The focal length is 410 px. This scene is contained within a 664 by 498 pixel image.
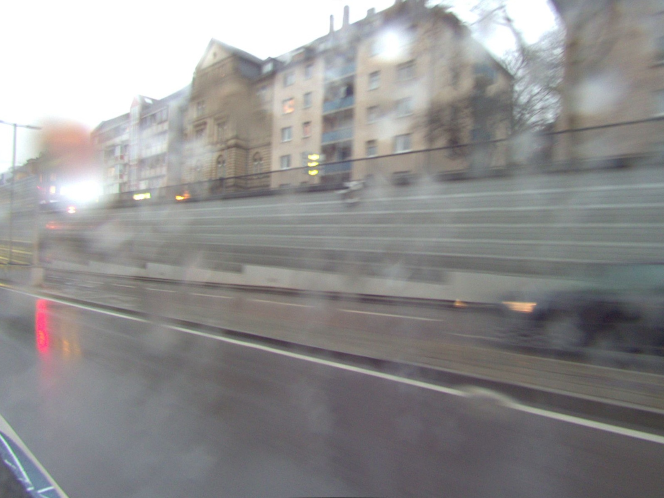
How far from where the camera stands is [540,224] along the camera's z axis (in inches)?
486

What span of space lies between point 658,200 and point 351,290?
34.8 feet

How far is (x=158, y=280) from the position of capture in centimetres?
2912

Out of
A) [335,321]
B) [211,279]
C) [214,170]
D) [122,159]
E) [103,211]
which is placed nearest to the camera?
[335,321]

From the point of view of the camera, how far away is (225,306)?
23.6 metres

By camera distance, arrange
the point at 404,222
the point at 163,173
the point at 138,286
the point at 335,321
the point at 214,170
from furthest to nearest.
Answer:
the point at 163,173
the point at 214,170
the point at 138,286
the point at 335,321
the point at 404,222

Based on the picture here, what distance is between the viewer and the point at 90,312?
1109cm

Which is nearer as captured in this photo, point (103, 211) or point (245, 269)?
point (245, 269)

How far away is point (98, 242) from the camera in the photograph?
123 ft

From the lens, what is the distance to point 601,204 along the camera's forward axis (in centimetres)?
1141

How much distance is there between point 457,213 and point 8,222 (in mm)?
23832

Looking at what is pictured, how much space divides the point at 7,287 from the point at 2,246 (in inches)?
224

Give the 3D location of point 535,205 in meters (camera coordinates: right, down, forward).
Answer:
(6.21, -1.30, 12.48)

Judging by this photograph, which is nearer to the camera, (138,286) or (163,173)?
(138,286)

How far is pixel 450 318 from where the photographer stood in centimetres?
1419

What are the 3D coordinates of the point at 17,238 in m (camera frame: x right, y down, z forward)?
(-15.88, -0.52, 21.28)

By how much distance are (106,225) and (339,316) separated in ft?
89.9

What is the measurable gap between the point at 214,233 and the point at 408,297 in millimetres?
13784

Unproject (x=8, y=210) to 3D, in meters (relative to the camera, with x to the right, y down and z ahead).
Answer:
(-17.85, -2.07, 23.21)

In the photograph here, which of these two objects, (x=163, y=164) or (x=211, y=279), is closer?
(x=211, y=279)

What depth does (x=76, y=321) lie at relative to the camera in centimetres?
974

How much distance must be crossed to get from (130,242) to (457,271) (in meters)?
27.3

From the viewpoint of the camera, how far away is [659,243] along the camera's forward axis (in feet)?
34.3
